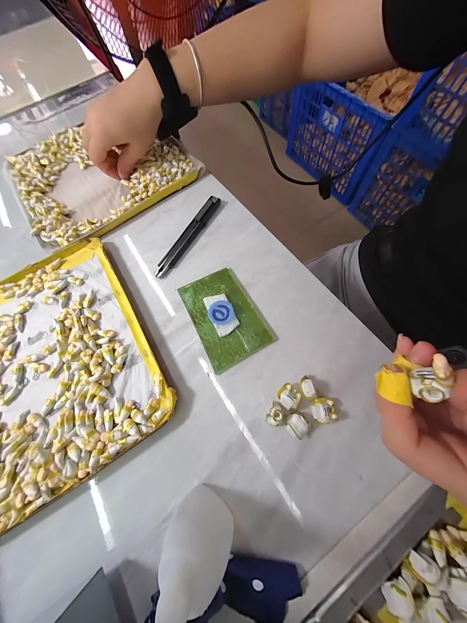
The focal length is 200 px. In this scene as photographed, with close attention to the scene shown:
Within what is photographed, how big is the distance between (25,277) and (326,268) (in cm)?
46.6

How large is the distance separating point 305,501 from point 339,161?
145.0 cm

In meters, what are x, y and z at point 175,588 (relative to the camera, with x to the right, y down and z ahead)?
(-0.028, 0.132, 0.098)

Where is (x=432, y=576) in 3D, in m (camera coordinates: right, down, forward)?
(0.124, 0.165, 0.128)

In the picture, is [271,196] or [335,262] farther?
[271,196]

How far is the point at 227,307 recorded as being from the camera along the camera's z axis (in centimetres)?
22.0

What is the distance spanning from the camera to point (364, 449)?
0.172 meters

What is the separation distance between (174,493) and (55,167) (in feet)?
1.547

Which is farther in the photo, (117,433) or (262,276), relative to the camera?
(262,276)

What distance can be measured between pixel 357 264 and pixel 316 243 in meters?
1.004

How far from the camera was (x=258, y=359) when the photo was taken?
8.21 inches

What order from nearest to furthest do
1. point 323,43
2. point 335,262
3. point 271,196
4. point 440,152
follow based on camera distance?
1. point 323,43
2. point 335,262
3. point 440,152
4. point 271,196

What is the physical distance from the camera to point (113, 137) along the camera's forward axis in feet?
0.827

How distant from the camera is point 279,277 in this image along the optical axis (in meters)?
0.235

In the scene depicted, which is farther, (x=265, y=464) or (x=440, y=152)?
(x=440, y=152)

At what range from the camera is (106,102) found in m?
0.228

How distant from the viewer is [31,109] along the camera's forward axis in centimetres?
38.9

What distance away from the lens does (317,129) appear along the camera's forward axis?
1117 millimetres

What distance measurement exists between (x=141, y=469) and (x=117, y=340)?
0.124 metres

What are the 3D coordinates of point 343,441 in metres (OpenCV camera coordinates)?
(0.095, 0.112, 0.177)

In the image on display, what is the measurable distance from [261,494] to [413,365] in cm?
15.2

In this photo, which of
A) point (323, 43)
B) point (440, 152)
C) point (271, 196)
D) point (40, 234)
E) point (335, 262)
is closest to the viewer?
point (323, 43)

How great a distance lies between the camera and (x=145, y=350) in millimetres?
215
